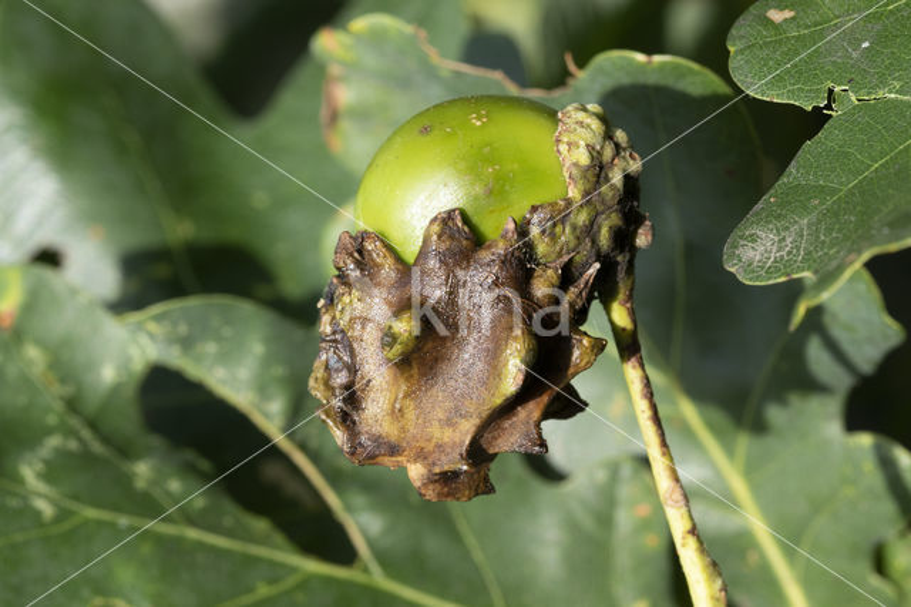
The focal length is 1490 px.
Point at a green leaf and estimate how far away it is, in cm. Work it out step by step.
Position in the image: (833, 205)
Opposite edges: (762, 282), (910, 100)
Span in the image = sqrt((910 - 762)**2 + (282 - 100)**2) = 235 px
Physical span ~ 1.5 cm
Depth = focal length * physical span / span in the image = 1490 * 1.5 / 235 = 9.5 cm
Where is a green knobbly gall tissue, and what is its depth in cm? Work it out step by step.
Position in the image: (473, 285)
Opposite edges: (387, 465), (570, 106)
Span in the image = sqrt((570 - 387)**2 + (465 - 106)**2) = 403 px
Physical span ~ 2.6 cm
Depth = focal length * physical span / span in the image = 1490 * 2.6 / 403 = 9.6 cm
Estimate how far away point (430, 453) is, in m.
0.10
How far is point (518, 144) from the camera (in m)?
0.10
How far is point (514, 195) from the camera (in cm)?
9.7
